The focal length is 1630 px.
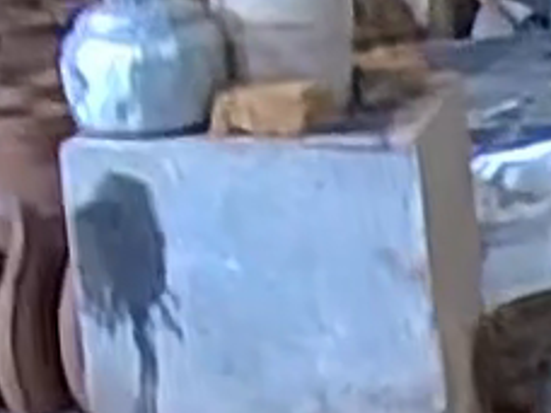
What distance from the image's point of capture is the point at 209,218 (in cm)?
149.6

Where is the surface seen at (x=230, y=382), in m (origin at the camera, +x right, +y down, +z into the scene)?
(-0.042, 0.167, 1.529)

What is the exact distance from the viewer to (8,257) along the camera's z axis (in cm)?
206.6

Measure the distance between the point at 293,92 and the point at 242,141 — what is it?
0.07m

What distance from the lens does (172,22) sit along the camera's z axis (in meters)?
1.51

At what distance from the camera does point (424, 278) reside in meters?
1.48

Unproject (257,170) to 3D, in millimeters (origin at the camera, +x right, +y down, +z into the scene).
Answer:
(-17, -33, 1489)

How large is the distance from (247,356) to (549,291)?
17.01 inches

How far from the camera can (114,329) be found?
1.57 meters

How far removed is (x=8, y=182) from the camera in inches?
83.40

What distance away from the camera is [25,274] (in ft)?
6.77

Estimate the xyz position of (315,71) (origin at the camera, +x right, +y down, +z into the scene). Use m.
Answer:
(0.038, -0.130, 1.575)

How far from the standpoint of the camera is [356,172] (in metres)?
1.47

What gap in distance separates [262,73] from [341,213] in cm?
18.5

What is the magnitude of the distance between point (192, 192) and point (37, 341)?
0.59 m

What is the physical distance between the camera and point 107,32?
4.975 feet
